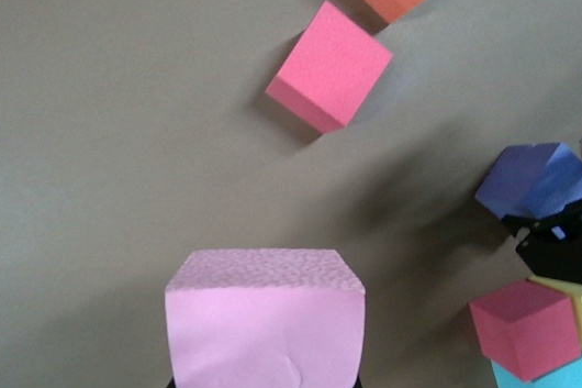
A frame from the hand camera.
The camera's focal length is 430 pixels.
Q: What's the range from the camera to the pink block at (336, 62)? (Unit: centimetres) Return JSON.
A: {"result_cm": 28.9}
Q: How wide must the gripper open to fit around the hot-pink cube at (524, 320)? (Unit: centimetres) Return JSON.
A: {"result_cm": 8.8}
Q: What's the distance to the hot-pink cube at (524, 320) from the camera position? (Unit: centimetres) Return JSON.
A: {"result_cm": 35.6}
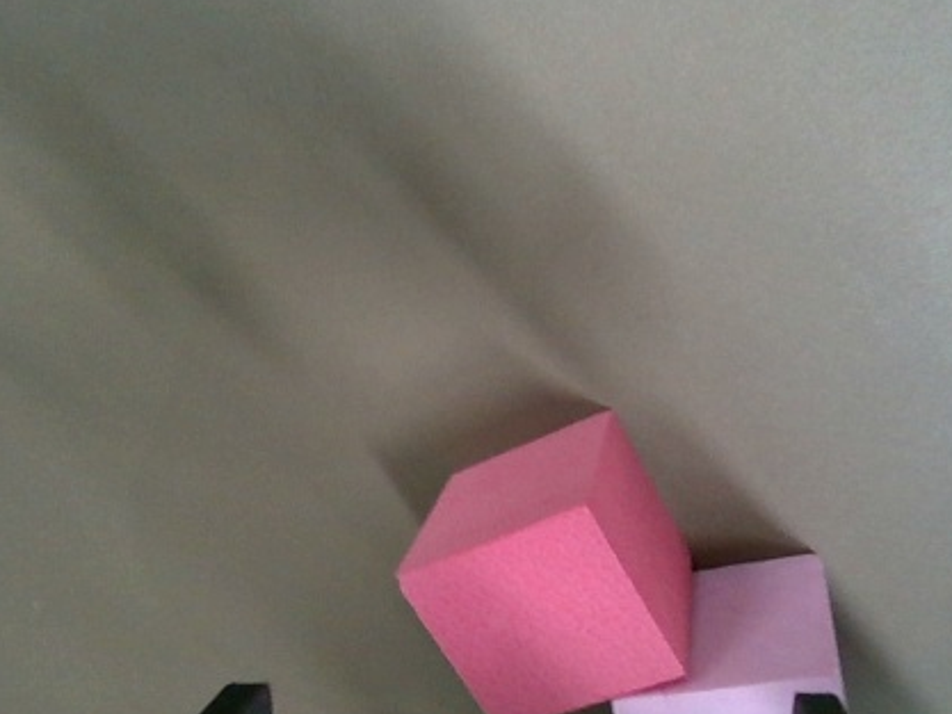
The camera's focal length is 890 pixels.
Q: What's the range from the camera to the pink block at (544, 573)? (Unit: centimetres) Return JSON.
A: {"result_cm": 23.6}
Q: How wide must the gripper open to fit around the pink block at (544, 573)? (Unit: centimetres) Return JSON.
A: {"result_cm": 8.3}
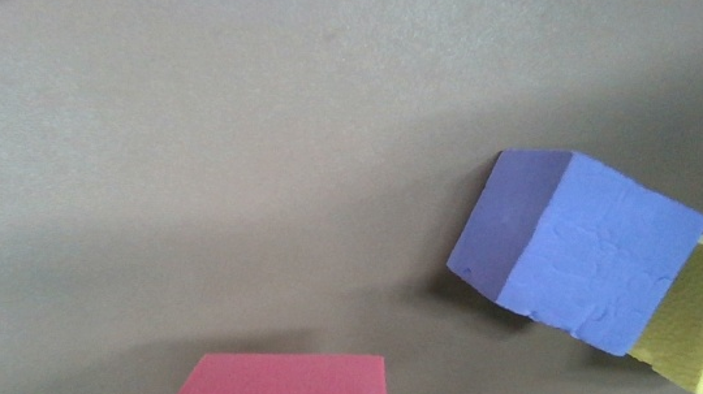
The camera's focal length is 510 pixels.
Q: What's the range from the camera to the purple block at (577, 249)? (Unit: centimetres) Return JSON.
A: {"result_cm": 17.9}
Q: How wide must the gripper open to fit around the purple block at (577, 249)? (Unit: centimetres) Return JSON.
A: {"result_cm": 7.9}
